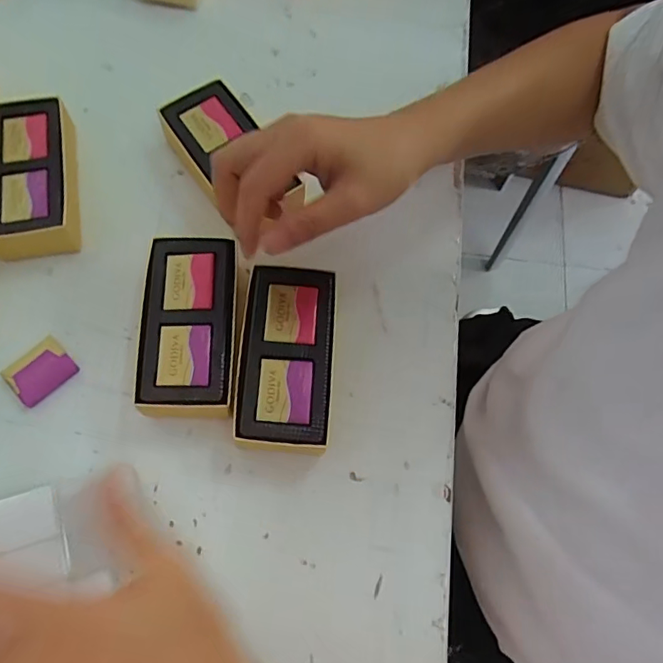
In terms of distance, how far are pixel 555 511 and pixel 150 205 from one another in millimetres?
333

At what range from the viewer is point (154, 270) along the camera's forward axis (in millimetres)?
317

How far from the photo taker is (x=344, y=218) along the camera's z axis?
0.883ft

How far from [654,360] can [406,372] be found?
13.7 centimetres

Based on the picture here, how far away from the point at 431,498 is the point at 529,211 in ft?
3.142

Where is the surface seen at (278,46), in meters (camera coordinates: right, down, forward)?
(-0.046, -0.240, 0.438)

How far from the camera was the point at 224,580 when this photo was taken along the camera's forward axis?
27.7cm

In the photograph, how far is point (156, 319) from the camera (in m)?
0.304

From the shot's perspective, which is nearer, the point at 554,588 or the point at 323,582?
the point at 554,588

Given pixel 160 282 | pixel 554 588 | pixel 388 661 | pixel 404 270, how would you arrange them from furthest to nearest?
pixel 404 270
pixel 160 282
pixel 388 661
pixel 554 588

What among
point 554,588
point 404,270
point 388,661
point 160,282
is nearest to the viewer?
point 554,588

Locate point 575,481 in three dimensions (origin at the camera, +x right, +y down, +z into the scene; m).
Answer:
(0.123, 0.077, 0.264)

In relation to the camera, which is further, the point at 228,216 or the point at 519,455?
the point at 519,455

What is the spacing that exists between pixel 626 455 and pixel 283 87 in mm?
370

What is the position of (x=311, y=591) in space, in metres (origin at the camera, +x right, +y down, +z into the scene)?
(-0.012, 0.150, 0.281)

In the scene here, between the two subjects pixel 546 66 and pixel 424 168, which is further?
pixel 546 66

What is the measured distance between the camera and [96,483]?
28.9 cm

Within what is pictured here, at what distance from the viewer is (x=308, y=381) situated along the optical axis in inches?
11.71

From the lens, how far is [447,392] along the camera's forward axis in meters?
0.335

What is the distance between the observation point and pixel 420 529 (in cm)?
30.0

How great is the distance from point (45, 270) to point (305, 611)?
0.928 feet

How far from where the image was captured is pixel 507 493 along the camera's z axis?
0.306 m

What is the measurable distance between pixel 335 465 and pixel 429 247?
173 mm
